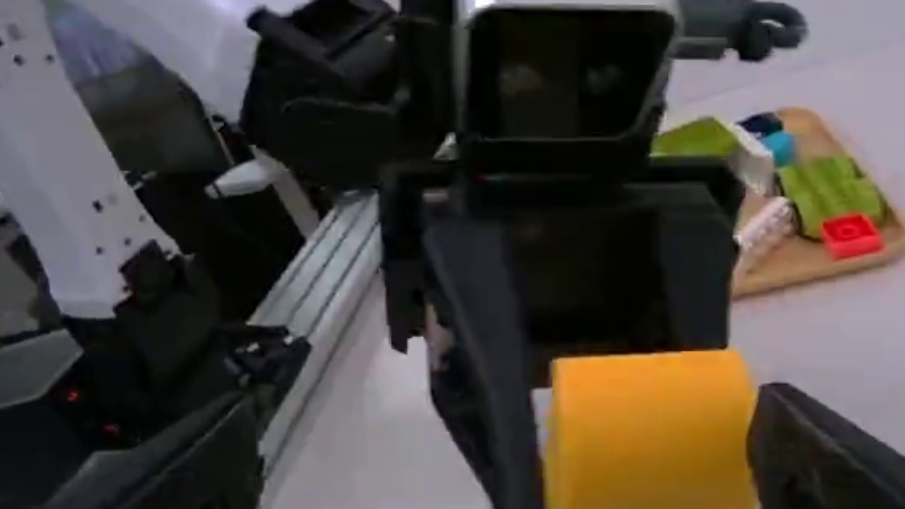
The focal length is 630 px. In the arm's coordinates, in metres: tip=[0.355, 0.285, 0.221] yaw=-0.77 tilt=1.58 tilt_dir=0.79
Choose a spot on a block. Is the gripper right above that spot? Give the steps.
Block: at (652, 450)
Going straight down, the gripper lands at: (549, 504)
Offset right in the picture ~ 0.018 m
Offset up in the picture ~ 0.001 m
Picture right, in the arm's axes = (cos(yaw), sin(yaw)) = (cos(-0.77), sin(-0.77)) = (0.718, -0.696)
Picture up, in the arm's axes = (-sin(yaw), cos(yaw)) = (0.696, 0.718)
Move = offset right * picture right + offset up * picture up = 0.018 * (0.718, -0.696) + 0.001 * (0.696, 0.718) = (0.014, -0.012) m
Target = tip + move = (0.355, 0.285) + (0.014, -0.012) = (0.369, 0.273) m
Distance to move = sqrt(0.014**2 + (-0.012)**2) = 0.018 m
Lined up (within 0.02 m)? 0.018 < 0.02, so yes
